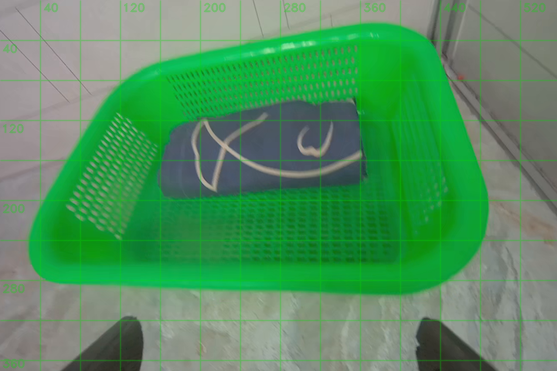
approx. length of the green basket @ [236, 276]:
384 mm
